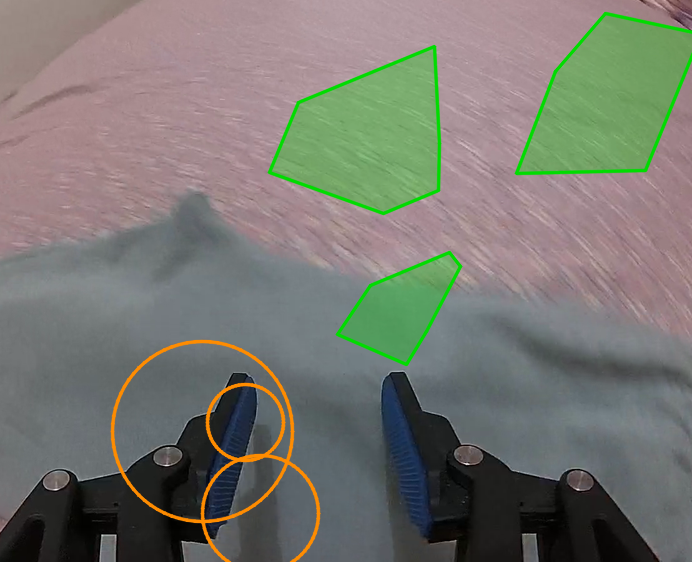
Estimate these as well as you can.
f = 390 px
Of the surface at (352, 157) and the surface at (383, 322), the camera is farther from the surface at (352, 157).
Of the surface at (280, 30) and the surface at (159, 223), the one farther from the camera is the surface at (280, 30).
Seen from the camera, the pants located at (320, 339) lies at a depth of 16.0 cm.
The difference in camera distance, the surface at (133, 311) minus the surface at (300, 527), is 5.0 cm.
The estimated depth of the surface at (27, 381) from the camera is 16.1 cm.
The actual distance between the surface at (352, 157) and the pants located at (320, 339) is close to 12.0 cm.
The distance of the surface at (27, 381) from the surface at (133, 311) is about 8.8 cm.
